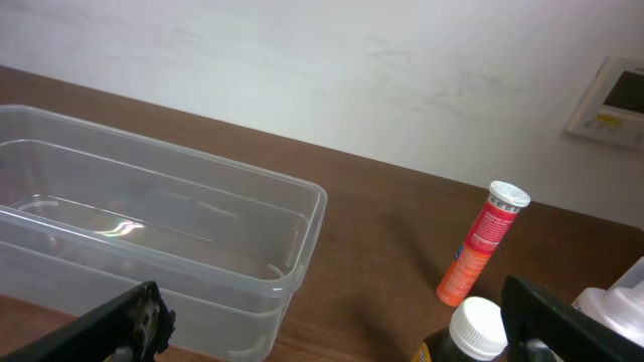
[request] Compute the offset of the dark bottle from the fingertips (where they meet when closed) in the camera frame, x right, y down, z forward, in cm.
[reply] (8.2, 5.4, 8.3)
